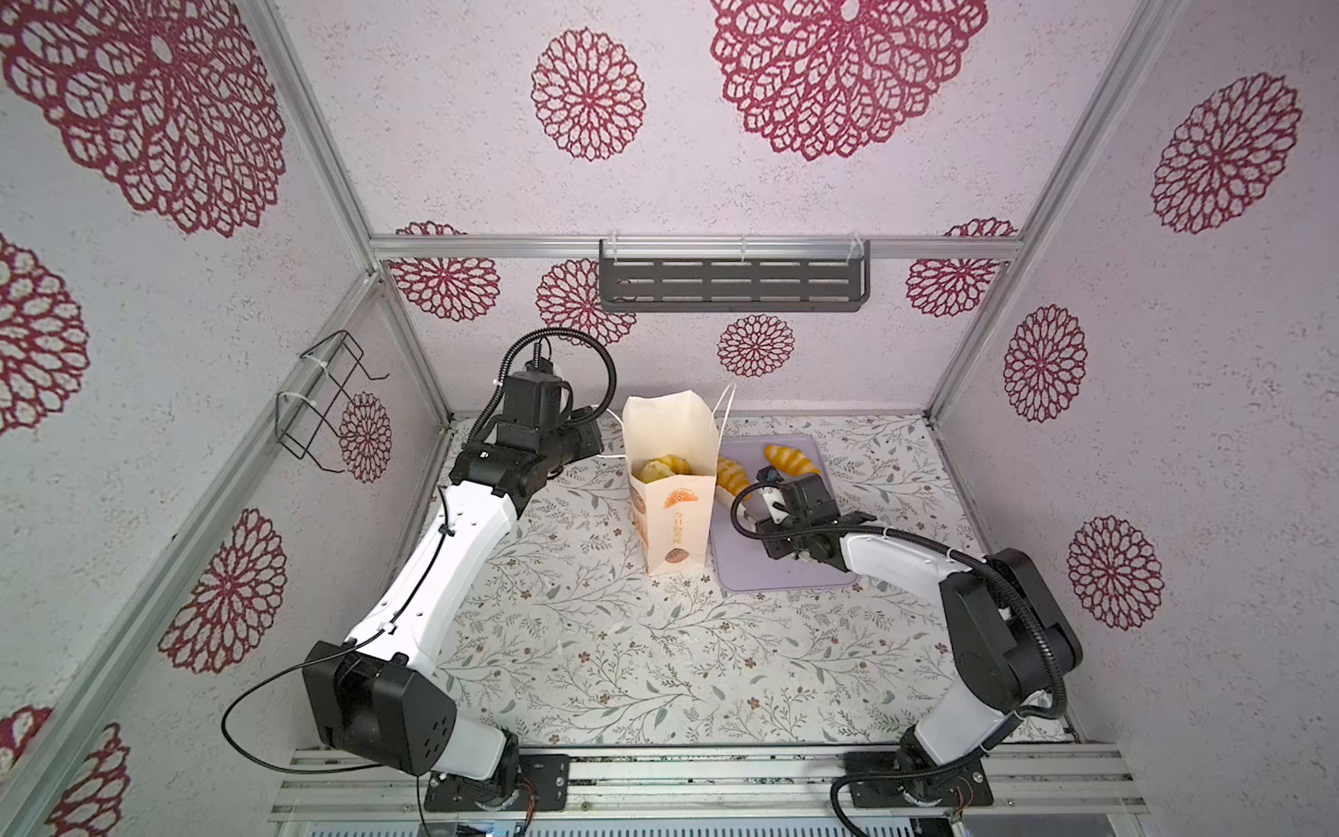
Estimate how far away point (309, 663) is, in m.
0.41
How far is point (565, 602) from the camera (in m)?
0.94
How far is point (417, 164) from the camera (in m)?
0.85
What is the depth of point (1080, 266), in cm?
85.4
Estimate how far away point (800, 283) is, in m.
0.96
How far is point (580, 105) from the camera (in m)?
0.79
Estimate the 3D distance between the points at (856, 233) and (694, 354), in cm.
40.1
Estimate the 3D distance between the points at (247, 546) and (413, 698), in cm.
47.6
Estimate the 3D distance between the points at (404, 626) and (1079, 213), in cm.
113.7
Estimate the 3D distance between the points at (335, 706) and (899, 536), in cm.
58.9
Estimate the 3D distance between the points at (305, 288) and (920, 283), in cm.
108.8
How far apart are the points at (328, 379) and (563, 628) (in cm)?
55.4
